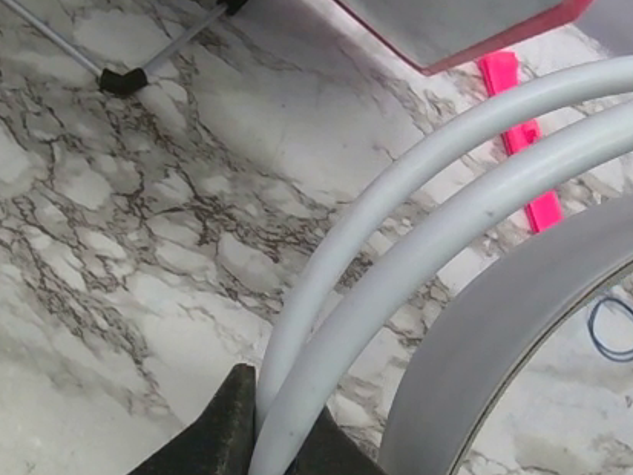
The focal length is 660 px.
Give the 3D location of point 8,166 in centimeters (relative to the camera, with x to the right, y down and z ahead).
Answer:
(-15.1, -3.5, 32.7)

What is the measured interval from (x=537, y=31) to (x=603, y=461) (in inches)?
11.90

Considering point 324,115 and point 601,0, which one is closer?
point 324,115

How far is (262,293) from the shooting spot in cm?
35.3

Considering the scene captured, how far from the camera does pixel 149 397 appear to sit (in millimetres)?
307

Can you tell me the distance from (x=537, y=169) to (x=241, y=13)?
0.371 m

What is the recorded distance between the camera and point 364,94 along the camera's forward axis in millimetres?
441

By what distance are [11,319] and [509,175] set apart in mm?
270

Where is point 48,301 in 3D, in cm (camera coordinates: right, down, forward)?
(-12.6, 3.0, 30.7)

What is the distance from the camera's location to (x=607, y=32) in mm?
576

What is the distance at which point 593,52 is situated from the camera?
56.7 centimetres

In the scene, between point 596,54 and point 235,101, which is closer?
point 235,101

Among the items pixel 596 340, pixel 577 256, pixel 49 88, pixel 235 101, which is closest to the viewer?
pixel 577 256

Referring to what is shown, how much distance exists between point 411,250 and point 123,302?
259 mm

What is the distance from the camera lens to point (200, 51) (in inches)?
15.81

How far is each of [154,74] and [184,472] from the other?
332 millimetres

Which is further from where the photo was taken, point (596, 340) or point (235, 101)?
point (596, 340)

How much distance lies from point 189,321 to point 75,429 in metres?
0.075

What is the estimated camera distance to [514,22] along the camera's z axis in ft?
0.686

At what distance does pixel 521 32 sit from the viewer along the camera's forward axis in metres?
0.209

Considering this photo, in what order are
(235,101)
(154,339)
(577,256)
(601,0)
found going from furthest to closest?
(601,0) → (235,101) → (154,339) → (577,256)

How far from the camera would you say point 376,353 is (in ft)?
1.201

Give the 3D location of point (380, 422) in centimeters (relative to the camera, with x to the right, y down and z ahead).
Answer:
(3.4, 9.9, 35.0)
